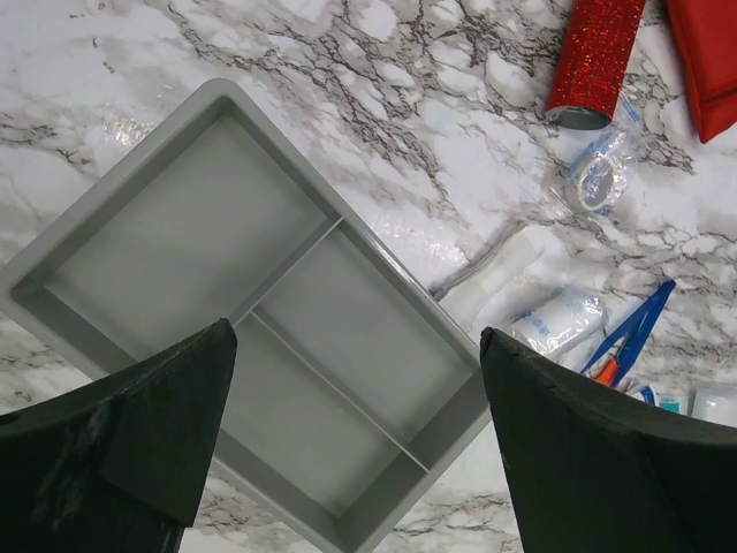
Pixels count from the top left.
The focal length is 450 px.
As for pixel x=359, y=441 and pixel x=519, y=506, the farther away is pixel x=359, y=441.
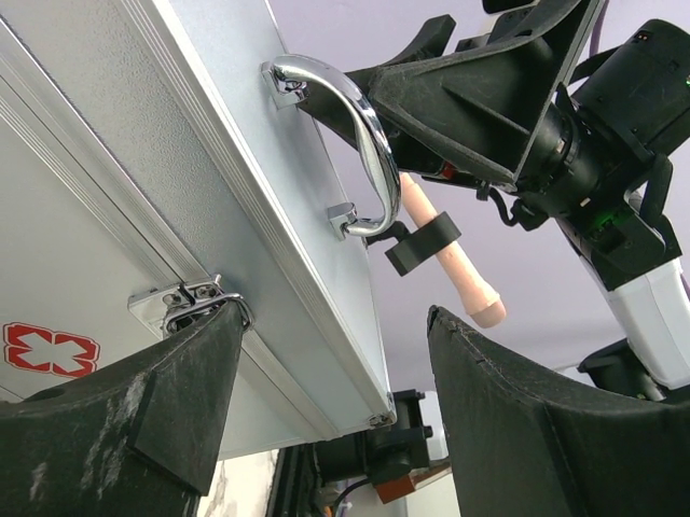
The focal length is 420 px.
As for pixel x=76, y=395 and pixel x=83, y=212, the farther away is pixel x=83, y=212.
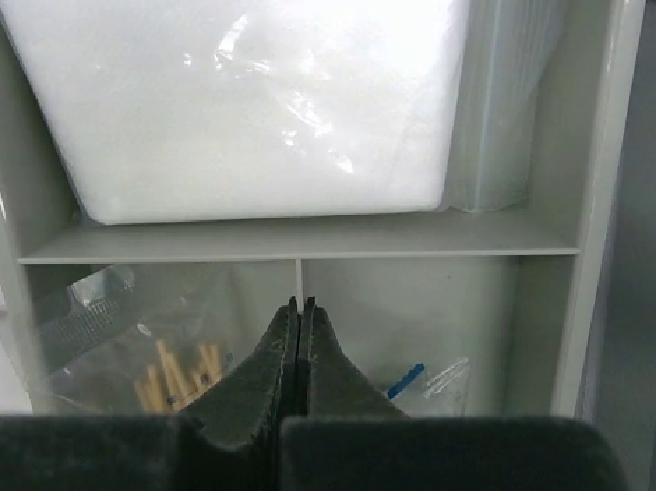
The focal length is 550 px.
As for pixel x=311, y=57 and pixel x=265, y=232, the farther away is pixel x=265, y=232.
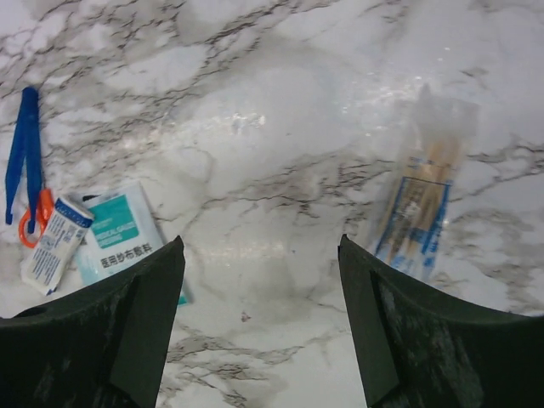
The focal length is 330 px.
As for pixel x=87, y=371 and pixel x=132, y=386, the farther away is pixel x=132, y=386.
